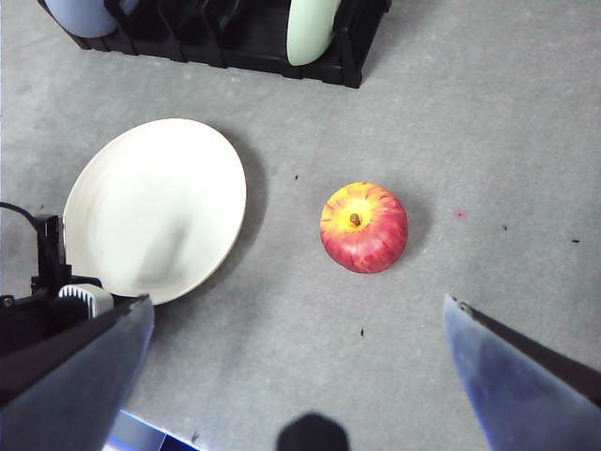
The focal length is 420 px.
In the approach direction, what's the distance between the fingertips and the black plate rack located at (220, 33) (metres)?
0.412 metres
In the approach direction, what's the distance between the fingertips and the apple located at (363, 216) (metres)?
0.194 metres
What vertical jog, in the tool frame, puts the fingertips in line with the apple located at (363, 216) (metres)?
0.041 metres down
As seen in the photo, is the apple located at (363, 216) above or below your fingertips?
above
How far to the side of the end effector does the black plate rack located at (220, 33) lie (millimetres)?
98 millimetres to the left
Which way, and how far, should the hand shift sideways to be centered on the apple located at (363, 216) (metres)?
0.044 metres to the right
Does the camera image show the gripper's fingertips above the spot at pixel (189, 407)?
yes
